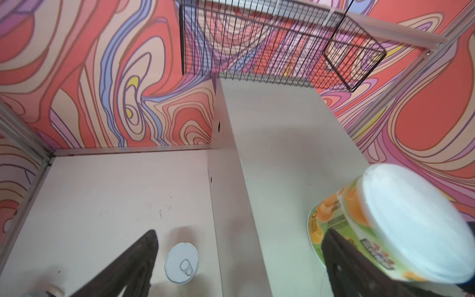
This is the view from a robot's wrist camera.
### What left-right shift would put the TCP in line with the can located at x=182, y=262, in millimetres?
Estimate: 126 millimetres to the left.

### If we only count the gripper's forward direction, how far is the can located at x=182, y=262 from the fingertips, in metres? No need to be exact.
Around 0.17 metres to go.

